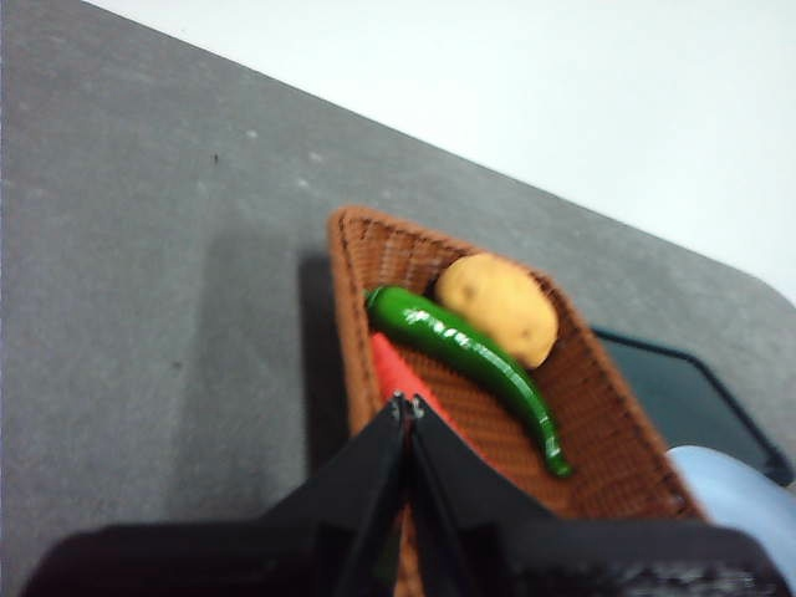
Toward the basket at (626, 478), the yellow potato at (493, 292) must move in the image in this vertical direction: down.
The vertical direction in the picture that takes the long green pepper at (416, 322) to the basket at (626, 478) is down.
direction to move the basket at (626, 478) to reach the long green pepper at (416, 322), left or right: left
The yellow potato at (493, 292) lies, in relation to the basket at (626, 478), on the left side of it in the image.
